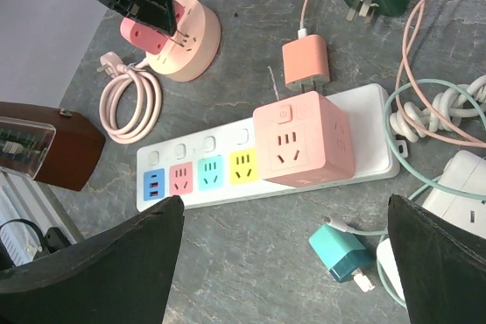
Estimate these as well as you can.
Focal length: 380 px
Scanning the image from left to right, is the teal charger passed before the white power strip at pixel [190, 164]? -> no
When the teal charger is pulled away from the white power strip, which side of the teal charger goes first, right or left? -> right
